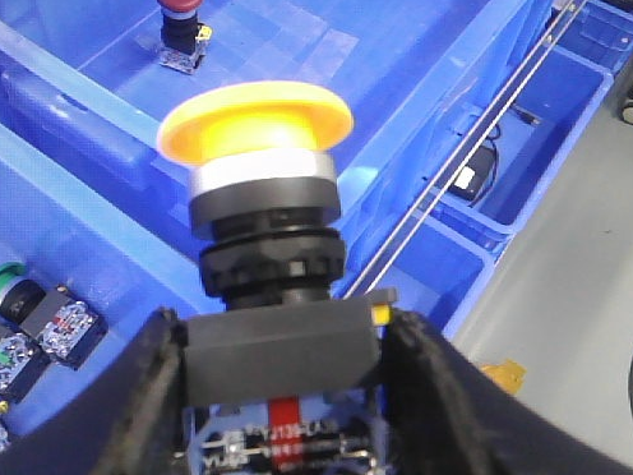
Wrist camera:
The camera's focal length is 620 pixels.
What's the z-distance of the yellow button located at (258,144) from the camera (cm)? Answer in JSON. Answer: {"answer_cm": 11}
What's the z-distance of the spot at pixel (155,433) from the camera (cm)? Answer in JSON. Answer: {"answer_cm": 9}
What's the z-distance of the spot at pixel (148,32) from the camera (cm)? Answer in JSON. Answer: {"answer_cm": 56}
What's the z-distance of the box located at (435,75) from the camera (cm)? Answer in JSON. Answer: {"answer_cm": 35}
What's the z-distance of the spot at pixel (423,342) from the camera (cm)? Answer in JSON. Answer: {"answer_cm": 10}
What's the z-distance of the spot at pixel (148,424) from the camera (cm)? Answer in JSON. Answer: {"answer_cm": 8}
